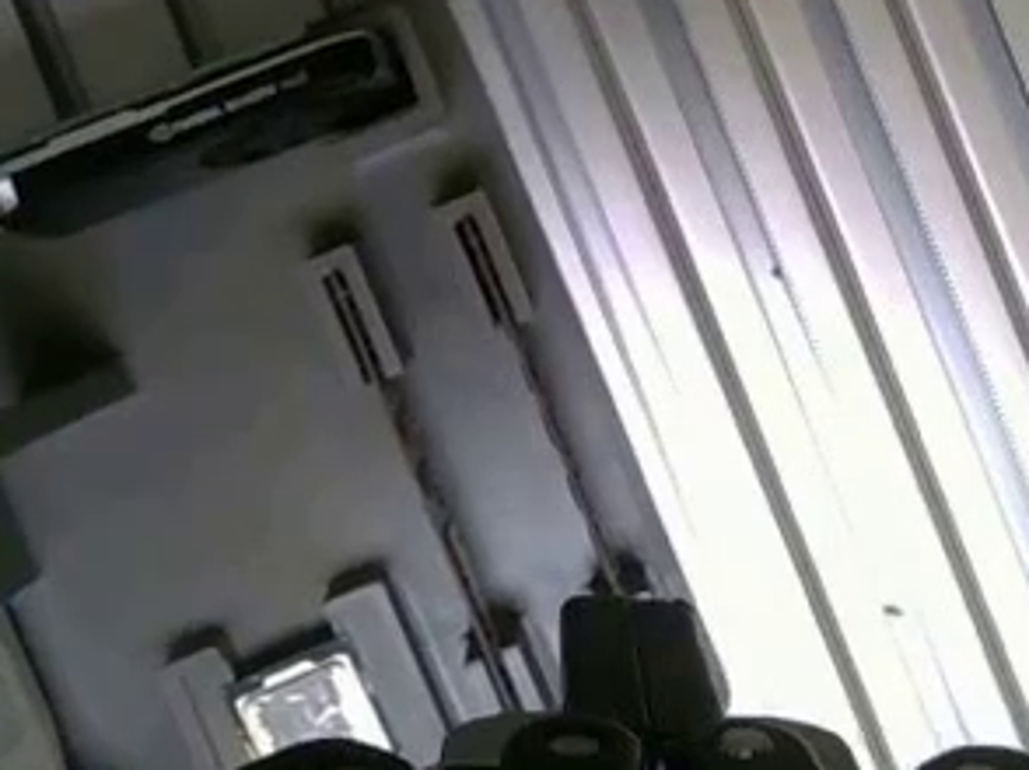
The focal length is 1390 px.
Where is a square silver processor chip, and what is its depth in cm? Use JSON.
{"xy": [313, 698], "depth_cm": 35.9}
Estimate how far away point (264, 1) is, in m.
0.369
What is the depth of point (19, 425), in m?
0.290
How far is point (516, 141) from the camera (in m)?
0.369
